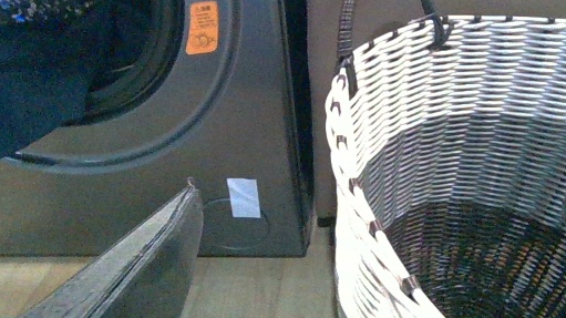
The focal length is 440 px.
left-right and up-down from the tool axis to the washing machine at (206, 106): left: 155 millimetres, down: 190 millimetres
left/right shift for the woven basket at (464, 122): right: 116 millimetres
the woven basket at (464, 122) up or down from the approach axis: down
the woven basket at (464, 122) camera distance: 430 millimetres
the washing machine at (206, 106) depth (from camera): 497 millimetres
